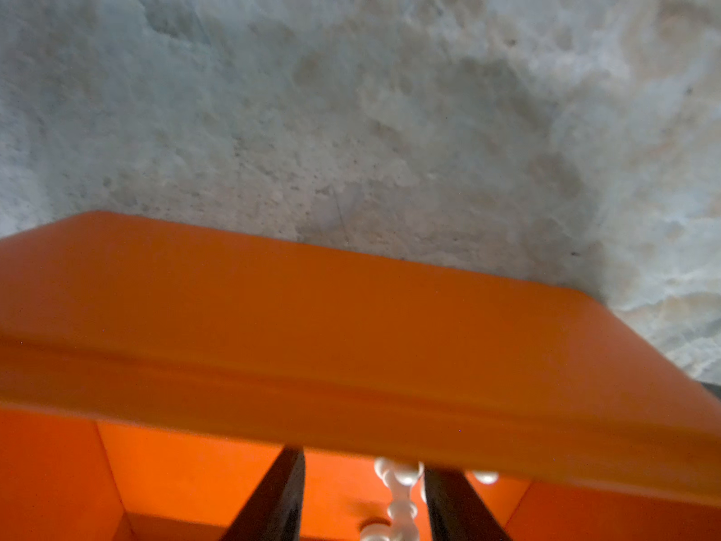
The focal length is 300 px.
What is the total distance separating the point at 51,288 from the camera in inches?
2.18

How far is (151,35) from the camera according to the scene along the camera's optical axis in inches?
2.88

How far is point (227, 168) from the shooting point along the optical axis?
84 mm

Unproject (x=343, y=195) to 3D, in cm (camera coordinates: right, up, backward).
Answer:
(-0.5, 1.9, -8.6)

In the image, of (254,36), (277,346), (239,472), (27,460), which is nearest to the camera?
(277,346)

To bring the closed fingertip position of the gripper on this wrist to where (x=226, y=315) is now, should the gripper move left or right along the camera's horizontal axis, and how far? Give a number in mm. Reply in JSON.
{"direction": "left", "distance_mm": 24}

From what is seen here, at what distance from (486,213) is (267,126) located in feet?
0.208

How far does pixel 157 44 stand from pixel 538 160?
9.8 cm

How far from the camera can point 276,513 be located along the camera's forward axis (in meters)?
0.064

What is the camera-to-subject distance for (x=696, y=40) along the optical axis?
0.069 m

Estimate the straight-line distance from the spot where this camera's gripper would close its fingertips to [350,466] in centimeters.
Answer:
4.1

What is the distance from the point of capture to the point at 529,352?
6.0 centimetres

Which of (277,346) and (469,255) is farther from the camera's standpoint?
(469,255)

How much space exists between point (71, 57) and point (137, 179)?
2.8 cm

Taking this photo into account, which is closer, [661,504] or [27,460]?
[661,504]

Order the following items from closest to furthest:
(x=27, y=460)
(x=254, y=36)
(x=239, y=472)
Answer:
(x=254, y=36), (x=27, y=460), (x=239, y=472)

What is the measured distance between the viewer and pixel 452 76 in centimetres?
7.4

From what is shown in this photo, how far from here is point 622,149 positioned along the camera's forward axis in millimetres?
78

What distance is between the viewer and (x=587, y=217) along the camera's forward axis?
85 millimetres

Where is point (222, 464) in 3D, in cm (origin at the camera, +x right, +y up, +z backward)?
(-5.9, -7.8, -13.0)

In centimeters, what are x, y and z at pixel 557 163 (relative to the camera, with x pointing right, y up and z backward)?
(5.2, 2.6, -8.0)

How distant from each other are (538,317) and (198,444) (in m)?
0.135

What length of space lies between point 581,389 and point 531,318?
22 millimetres

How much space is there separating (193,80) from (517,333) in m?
0.095

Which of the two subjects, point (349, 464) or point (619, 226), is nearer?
point (619, 226)

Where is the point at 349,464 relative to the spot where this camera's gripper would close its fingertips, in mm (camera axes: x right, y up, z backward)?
(-5, -23, -33)

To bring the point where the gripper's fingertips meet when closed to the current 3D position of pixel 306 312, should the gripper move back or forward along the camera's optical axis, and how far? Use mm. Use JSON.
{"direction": "back", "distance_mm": 33}
